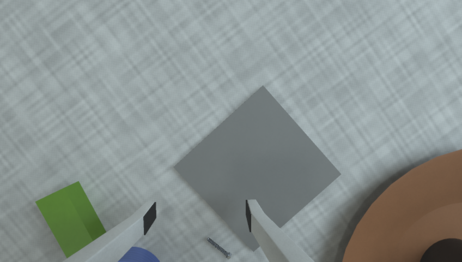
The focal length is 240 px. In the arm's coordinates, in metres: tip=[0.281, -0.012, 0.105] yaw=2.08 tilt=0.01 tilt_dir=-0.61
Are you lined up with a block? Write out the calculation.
Block: at (71, 218)
Where the gripper would land: (204, 195)
Error right in the picture: about -0.094 m
Error up in the picture: about -0.010 m
Picture right, in the arm's axes = (cos(yaw), sin(yaw)) = (cos(2.08), sin(2.08)) = (-0.487, 0.873)
Picture up, in the arm's axes = (-sin(yaw), cos(yaw)) = (-0.873, -0.487)
Move = error right * picture right + error up * picture up = -0.094 * (-0.487, 0.873) + (-0.010) * (-0.873, -0.487) = (0.055, -0.077) m
New position = tip + move = (0.281, -0.012) + (0.055, -0.077) = (0.336, -0.089) m
Distance to move = sqrt(0.055^2 + (-0.077)^2) = 0.095 m
Lined up (within 0.02 m)? 0.095 >= 0.02, so no
